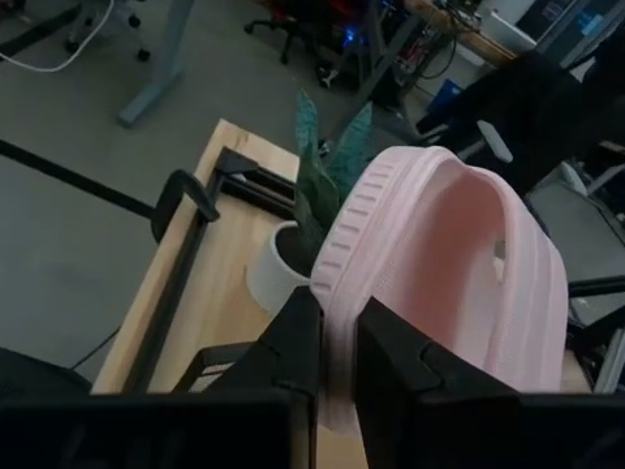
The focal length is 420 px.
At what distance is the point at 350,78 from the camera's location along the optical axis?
10.934 ft

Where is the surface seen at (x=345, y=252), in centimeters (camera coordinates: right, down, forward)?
(0.8, 0.4, 10.0)

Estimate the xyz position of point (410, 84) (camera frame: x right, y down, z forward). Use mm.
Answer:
(718, -1105, 3137)

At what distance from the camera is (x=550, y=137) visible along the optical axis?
1.956 feet

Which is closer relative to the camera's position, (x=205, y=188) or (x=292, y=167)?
(x=205, y=188)

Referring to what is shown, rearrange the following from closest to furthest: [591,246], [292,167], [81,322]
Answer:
[292,167], [81,322], [591,246]

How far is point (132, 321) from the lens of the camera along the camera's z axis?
389 mm

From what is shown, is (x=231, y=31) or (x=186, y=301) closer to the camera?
(x=186, y=301)

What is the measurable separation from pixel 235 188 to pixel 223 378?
55.9cm

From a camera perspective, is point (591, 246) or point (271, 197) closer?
point (271, 197)

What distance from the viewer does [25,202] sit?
1.382m

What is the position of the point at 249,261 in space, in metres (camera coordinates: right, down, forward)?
(-0.081, 0.034, 0.534)

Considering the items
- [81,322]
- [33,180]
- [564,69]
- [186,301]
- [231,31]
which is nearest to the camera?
[186,301]

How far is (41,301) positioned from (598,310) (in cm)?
139.0

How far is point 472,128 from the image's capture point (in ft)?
6.809

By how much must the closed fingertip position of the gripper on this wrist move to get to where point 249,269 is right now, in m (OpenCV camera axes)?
(-0.083, 0.022, 0.404)

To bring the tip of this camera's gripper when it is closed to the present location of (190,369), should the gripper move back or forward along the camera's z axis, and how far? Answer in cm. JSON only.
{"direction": "forward", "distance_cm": 12.6}

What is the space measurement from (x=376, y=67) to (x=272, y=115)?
76.4cm

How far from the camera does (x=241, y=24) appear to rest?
3.465 metres

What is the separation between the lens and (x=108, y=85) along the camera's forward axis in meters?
2.034

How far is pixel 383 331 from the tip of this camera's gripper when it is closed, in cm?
3.2

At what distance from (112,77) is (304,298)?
2.383m

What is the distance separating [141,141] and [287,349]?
2026 mm

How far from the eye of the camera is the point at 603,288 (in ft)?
2.288

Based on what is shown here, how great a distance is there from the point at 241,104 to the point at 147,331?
2371 millimetres

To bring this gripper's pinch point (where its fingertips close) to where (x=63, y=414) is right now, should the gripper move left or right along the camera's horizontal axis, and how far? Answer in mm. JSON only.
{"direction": "left", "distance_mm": 25}

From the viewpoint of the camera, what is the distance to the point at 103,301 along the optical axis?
50.86 inches
